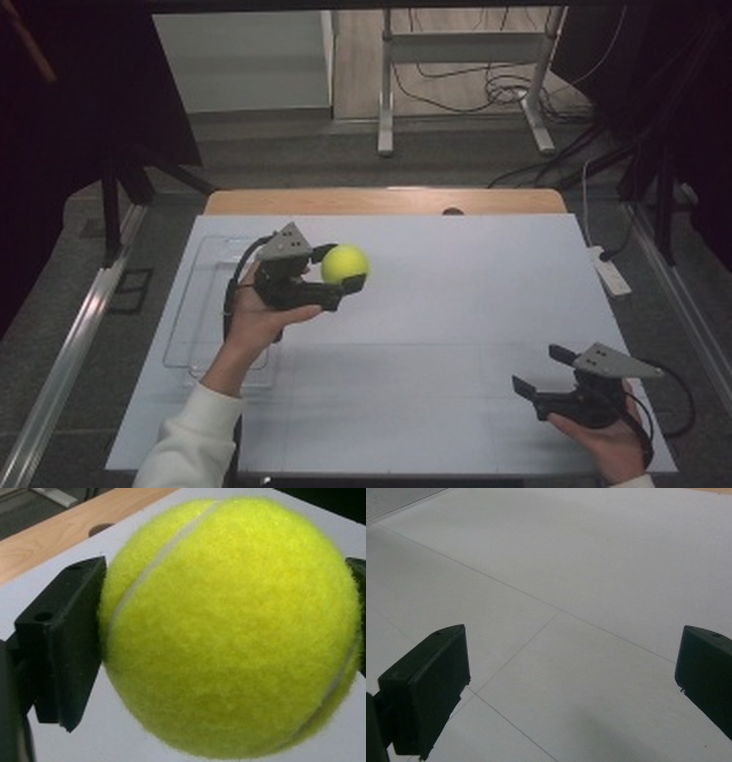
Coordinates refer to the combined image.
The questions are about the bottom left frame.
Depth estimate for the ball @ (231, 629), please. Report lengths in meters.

~0.074 meters

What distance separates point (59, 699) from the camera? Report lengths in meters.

~0.082 meters

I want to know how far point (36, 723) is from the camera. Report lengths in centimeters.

~26.7 centimeters

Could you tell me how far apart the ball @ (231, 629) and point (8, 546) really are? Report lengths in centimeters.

~45.1 centimeters

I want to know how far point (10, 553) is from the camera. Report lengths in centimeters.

~44.1 centimeters

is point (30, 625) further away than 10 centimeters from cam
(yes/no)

No

